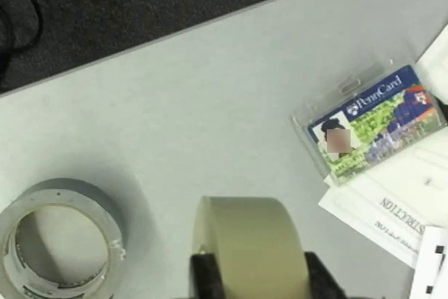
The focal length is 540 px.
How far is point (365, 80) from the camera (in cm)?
41.6
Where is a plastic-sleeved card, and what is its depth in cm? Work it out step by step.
Location: (387, 117)
Opposite edges: (354, 93), (388, 157)
Size in pixels = √((388 - 354)² + (157 - 93)²) = 72 px
Real size ≈ 5.7 cm
Depth = focal length · real size / size in pixels = 540 · 5.7 / 72 = 42.8 cm
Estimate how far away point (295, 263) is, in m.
0.160
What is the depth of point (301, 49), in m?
0.411
